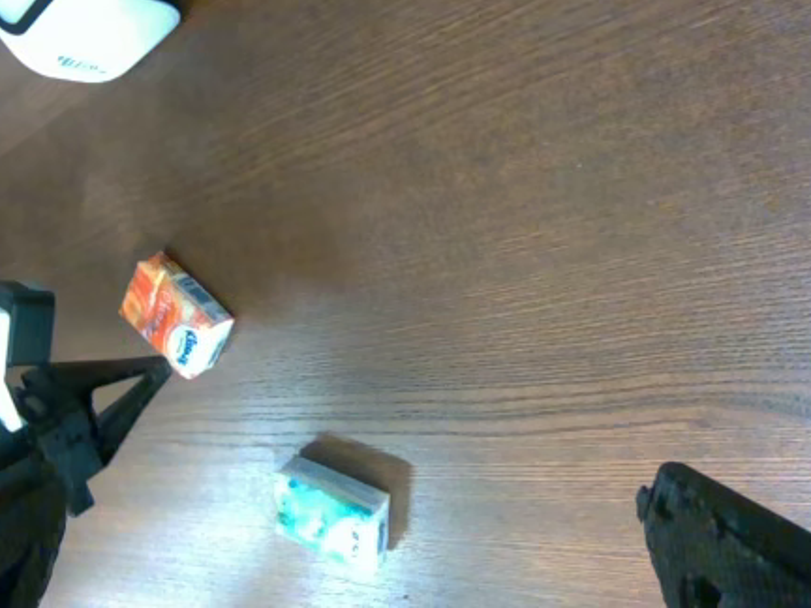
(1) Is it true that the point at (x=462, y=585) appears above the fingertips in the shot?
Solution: no
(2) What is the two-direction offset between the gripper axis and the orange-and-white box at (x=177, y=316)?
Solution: left by 11.9 centimetres and down by 12.5 centimetres
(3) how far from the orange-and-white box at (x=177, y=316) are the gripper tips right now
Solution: 33.0 centimetres
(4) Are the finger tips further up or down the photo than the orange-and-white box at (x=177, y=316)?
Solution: down
